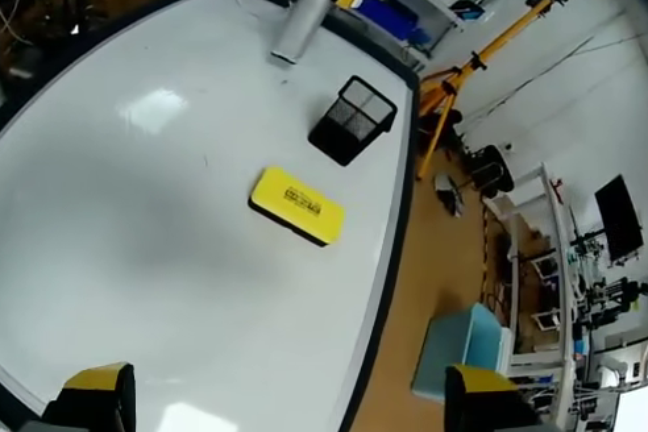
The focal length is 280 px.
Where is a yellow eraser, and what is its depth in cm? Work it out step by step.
Pixel: (290, 203)
Edges: (257, 182), (340, 232)
Span in pixels = √((340 − 257)² + (232 − 182)²) = 97 px
Real span ≈ 11.1 cm
Distance = focal length × real span / span in pixels = 280 × 11.1 / 97 = 32.0 cm
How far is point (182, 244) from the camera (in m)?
0.271
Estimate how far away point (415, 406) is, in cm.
122.3
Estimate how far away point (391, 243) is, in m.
0.383
